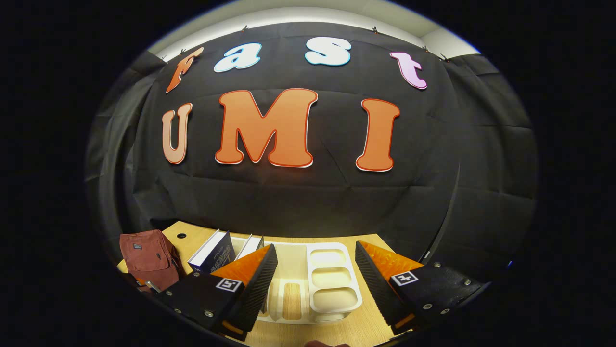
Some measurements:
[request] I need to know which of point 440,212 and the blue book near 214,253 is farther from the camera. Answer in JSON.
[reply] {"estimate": "point 440,212"}
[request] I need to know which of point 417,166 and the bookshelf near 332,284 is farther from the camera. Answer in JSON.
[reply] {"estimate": "point 417,166"}
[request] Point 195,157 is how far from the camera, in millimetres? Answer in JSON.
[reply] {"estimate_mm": 493}
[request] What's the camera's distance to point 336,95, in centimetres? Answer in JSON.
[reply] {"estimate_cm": 43.6}
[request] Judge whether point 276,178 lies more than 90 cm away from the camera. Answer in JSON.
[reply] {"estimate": false}
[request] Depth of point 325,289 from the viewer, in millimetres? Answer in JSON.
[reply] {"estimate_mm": 217}
